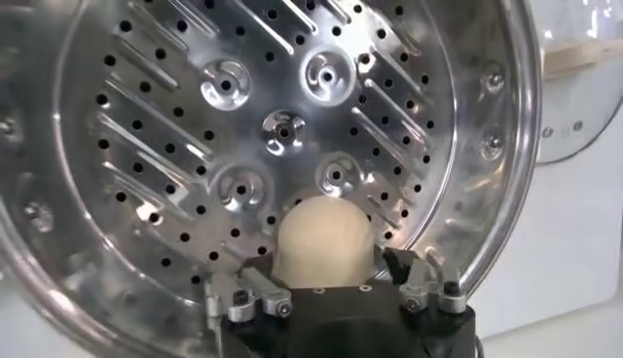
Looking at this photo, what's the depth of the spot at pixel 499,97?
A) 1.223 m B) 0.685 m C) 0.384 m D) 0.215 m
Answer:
D)
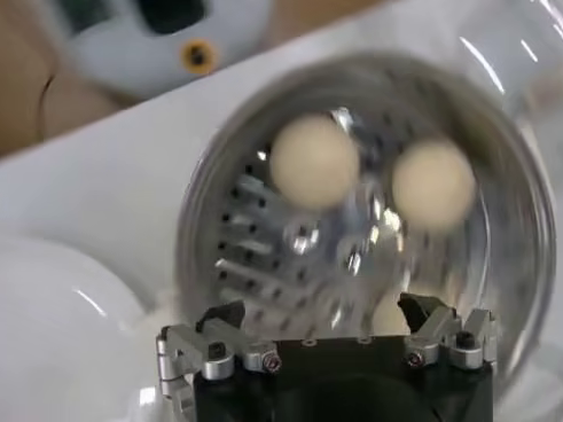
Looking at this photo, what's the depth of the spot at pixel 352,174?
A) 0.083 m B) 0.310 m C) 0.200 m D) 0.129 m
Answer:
B)
